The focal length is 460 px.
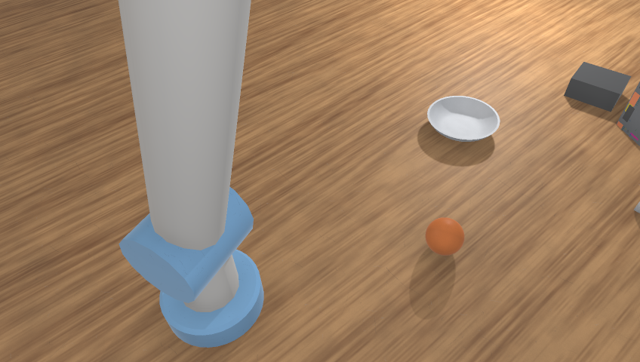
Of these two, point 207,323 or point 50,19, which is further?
point 50,19

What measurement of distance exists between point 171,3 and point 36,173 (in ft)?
1.874

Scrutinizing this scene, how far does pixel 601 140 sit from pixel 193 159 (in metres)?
0.606

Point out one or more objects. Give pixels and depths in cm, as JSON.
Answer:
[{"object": "bowl", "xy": [463, 118], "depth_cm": 68.5}, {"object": "block", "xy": [597, 86], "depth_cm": 68.1}, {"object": "ball", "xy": [444, 236], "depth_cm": 49.4}]

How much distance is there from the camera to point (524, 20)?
89.2 centimetres

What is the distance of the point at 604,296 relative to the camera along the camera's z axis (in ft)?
1.577

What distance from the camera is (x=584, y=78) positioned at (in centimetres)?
69.7

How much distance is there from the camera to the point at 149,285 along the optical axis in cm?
50.9

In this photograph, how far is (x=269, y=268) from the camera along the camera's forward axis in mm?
519

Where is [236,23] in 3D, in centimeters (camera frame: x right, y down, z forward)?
(-3.8, -7.2, 20.8)

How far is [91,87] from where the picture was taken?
2.573 ft

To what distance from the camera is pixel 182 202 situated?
0.305 meters

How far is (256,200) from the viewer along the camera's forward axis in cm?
59.2

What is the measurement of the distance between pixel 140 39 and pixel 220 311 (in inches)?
12.10

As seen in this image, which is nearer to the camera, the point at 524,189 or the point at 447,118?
the point at 524,189

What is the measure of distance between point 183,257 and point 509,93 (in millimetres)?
590

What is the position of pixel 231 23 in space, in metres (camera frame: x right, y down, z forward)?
(-0.040, -0.070, 0.204)
